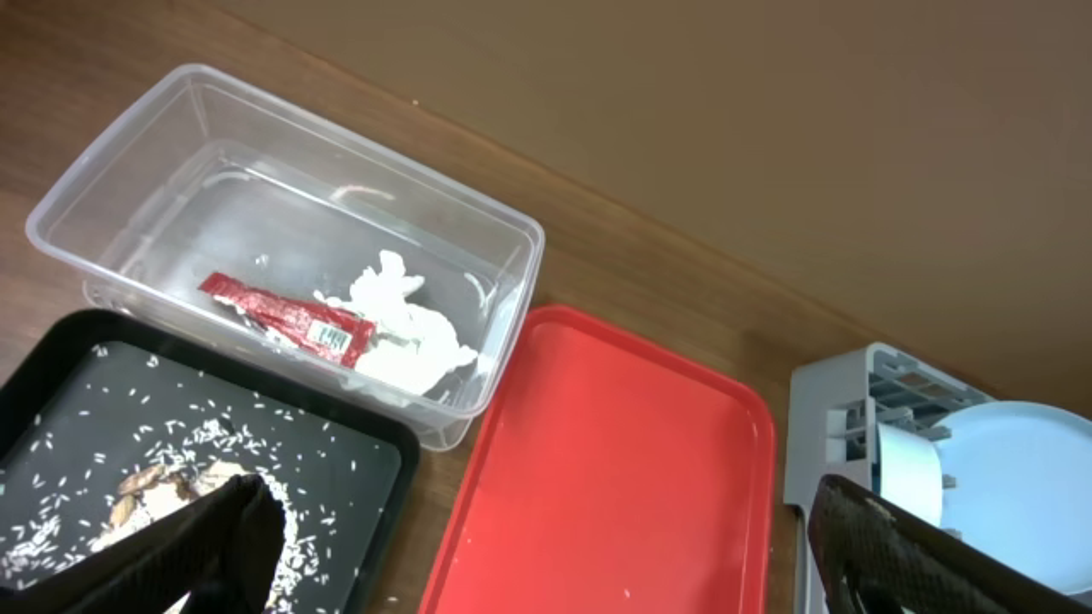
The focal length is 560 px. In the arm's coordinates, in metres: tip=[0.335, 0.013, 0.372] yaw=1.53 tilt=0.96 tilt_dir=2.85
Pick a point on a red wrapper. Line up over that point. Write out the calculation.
Red wrapper: at (325, 330)
Going straight down, the gripper lands at: (376, 560)
Offset right in the picture ≈ -0.065 m
Offset up in the picture ≈ 0.167 m
Picture right, in the arm's axes = (cos(yaw), sin(yaw)) = (cos(1.53), sin(1.53)) = (0.041, 0.999)
Picture up, in the arm's axes = (-sin(yaw), cos(yaw)) = (-0.999, 0.041)
Move = offset right * picture right + offset up * picture up = -0.065 * (0.041, 0.999) + 0.167 * (-0.999, 0.041) = (-0.169, -0.058) m
Goal = tip + move = (0.335, 0.013) + (-0.169, -0.058) = (0.166, -0.045) m
Distance to move = sqrt((-0.169)^2 + (-0.058)^2) = 0.179 m
Lined up before moving (within 0.02 m)? 0.179 >= 0.02, so no
